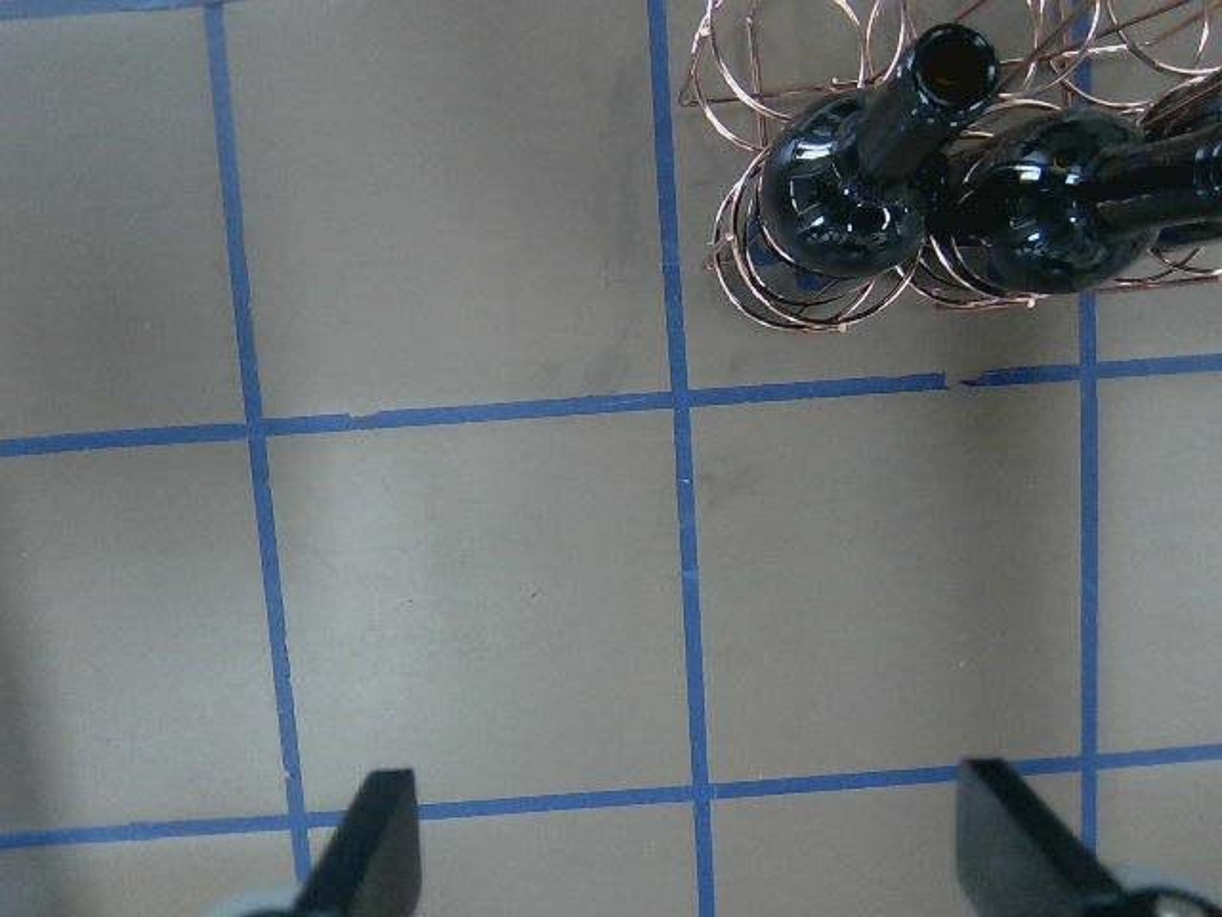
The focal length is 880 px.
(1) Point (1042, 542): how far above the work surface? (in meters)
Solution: Its height is 0.000 meters.
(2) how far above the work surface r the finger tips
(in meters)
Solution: I'd estimate 0.355 meters.
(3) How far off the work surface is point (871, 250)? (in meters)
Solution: It's 0.164 meters up.
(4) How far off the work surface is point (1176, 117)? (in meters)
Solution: It's 0.133 meters up.
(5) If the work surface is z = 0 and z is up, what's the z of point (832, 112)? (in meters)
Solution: It's 0.174 meters up.
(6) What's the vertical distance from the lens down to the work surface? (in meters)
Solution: It's 0.507 meters up.
